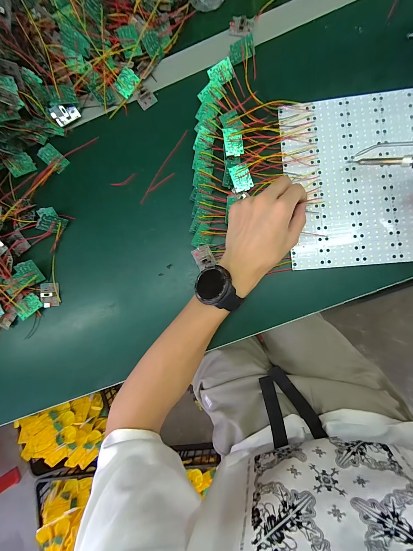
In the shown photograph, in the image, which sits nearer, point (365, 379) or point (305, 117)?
point (305, 117)

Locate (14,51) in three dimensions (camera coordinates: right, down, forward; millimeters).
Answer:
(-278, -324, 346)

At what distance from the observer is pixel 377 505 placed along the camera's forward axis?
26.1cm

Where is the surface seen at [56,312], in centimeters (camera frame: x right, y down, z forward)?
(-23.1, 5.7, 36.7)

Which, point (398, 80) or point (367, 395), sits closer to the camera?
point (398, 80)

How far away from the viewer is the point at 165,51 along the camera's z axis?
0.37 metres

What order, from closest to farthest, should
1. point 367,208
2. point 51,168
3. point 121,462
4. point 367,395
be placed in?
point 121,462 < point 367,208 < point 51,168 < point 367,395

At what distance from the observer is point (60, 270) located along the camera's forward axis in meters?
0.37

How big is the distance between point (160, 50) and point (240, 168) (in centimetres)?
22.9

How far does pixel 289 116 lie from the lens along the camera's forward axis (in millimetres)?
345

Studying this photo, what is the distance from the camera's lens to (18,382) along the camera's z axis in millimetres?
366

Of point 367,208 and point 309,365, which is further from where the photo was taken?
point 309,365

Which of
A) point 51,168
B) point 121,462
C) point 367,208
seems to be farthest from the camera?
point 51,168

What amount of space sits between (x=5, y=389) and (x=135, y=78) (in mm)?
516

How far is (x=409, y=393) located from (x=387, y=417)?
2.589 ft

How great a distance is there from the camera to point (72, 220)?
369mm

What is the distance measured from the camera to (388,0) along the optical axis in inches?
13.45

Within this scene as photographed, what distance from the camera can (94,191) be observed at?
374 millimetres

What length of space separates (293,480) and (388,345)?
37.81 inches

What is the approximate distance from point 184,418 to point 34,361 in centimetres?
90.9

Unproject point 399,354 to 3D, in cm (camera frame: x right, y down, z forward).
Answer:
(79.7, 32.5, 98.8)

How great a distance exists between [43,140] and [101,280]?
9.43 inches

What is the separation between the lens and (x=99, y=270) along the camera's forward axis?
1.203 ft
